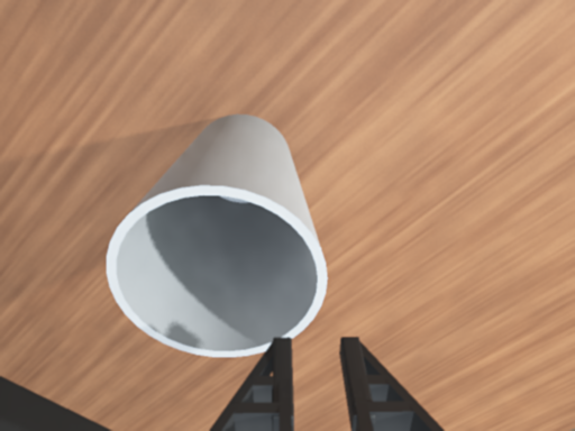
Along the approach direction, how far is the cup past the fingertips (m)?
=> 0.077 m.
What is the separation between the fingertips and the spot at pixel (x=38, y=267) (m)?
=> Close to 0.203 m.
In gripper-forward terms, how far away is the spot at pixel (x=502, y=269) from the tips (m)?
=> 0.117 m ahead.
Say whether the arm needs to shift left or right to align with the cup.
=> Left.
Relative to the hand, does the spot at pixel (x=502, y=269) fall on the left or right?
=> My answer: right.
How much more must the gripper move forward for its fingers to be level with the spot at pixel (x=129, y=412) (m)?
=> Around 0.124 m forward.
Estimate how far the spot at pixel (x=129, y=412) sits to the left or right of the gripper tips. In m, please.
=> About 0.127 m to the left, I think.
